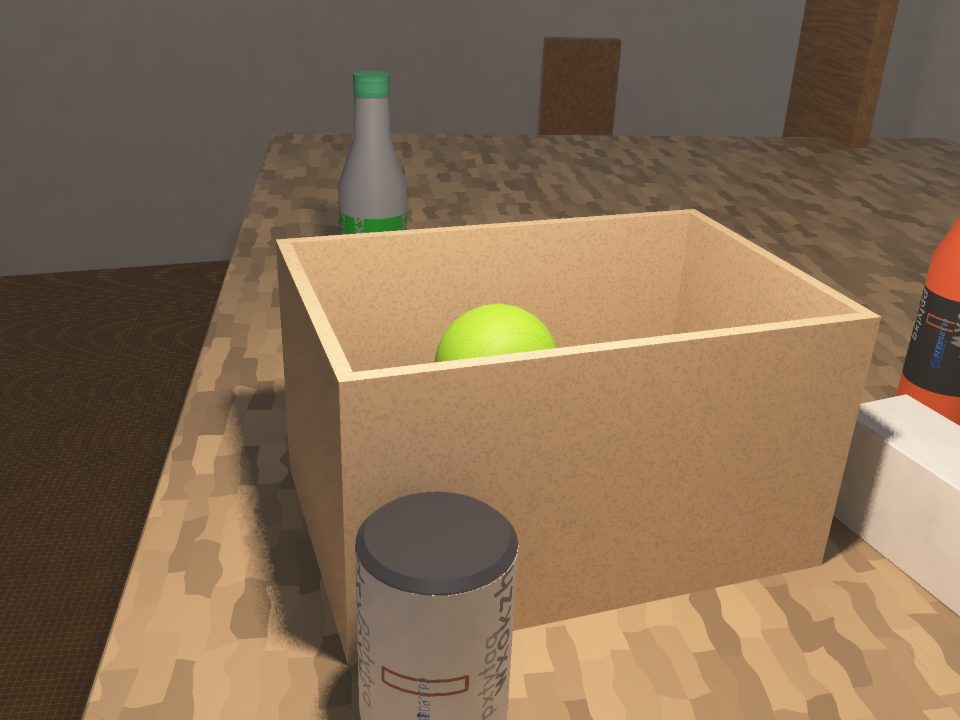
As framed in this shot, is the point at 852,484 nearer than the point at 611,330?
Yes

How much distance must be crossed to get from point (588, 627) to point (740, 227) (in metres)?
0.788

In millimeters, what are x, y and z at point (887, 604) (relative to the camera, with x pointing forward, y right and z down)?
(568, 242, 145)

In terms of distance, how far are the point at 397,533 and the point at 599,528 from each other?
0.139 m

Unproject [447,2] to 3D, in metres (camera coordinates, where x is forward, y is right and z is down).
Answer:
(3.274, -0.111, -1.225)

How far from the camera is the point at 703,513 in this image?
0.545m

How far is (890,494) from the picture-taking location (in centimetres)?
59.5

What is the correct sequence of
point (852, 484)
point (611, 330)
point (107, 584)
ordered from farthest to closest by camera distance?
1. point (107, 584)
2. point (611, 330)
3. point (852, 484)

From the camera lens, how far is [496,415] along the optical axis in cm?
46.8

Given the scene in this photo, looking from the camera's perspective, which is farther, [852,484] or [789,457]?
[852,484]

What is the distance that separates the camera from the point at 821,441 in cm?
55.1

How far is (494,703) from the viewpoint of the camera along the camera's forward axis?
44.8cm

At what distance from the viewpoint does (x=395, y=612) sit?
1.348 feet

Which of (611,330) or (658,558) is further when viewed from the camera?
(611,330)

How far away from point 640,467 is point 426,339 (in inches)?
7.97

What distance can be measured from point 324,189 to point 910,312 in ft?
2.448

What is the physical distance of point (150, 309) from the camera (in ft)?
9.893

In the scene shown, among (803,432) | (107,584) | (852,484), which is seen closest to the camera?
(803,432)

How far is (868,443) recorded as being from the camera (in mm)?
606

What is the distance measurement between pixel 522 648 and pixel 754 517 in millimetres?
157

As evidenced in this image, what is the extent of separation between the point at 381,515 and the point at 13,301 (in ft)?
9.749

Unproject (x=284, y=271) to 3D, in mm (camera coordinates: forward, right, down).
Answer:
(577, -118, -53)

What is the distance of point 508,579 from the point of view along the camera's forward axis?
42.2 centimetres
